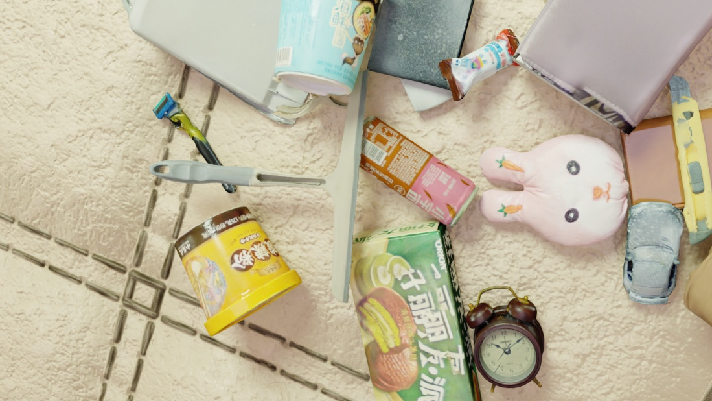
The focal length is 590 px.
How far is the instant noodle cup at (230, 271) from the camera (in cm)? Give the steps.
Opposite edges: (205, 327), (296, 271)
Real size parallel to the image plane ≈ 12.6 cm
Size in the image = √((296 - 205)² + (327 - 271)²) = 107 px
Depth = focal length · real size / size in the image = 590 · 12.6 / 107 = 69.5 cm
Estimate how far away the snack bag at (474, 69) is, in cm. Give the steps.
Opposite edges: (446, 79), (518, 42)
Real size parallel to the image plane ≈ 8.6 cm
Size in the image = √((518 - 446)² + (79 - 42)²) = 81 px
Depth = focal length · real size / size in the image = 590 · 8.6 / 81 = 62.6 cm
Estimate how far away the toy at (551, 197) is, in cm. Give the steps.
Opposite edges: (483, 192), (629, 191)
Real size parallel to the image plane ≈ 15.8 cm
Size in the image = √((629 - 483)² + (192 - 191)²) = 146 px
Depth = focal length · real size / size in the image = 590 · 15.8 / 146 = 63.8 cm
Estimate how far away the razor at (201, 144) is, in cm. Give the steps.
Opposite edges: (158, 102), (236, 188)
Real size parallel to the image plane ≈ 14.2 cm
Size in the image = √((236 - 158)² + (188 - 102)²) = 116 px
Depth = focal length · real size / size in the image = 590 · 14.2 / 116 = 72.2 cm
